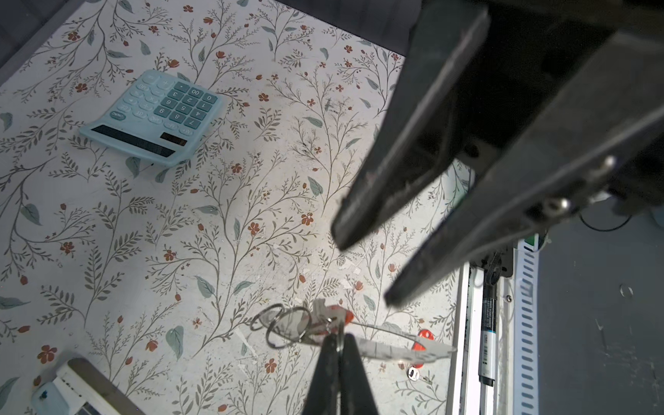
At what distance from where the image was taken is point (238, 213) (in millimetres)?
367

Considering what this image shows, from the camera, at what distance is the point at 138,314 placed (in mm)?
312

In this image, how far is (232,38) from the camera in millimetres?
455

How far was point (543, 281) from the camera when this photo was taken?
417 mm

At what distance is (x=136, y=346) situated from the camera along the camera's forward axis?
30.2 centimetres

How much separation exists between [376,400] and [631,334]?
17.60 inches

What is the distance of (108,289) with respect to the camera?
0.31 metres

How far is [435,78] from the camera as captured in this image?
80 mm

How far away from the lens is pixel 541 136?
2.54 inches

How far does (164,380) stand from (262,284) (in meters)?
0.14

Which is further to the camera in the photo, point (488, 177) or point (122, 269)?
point (122, 269)

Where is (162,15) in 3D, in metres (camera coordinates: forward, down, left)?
(0.443, -0.308, 0.291)

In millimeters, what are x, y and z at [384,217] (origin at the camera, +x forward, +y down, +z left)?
(105, 4, -22)

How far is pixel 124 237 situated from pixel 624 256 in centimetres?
81.0

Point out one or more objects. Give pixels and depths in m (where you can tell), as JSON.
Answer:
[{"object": "keyring", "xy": [420, 346]}, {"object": "pale blue calculator", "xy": [153, 115], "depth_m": 0.362}, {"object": "small silver key", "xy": [413, 372], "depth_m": 0.344}]

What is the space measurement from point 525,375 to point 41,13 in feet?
2.95

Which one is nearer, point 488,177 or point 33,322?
point 488,177
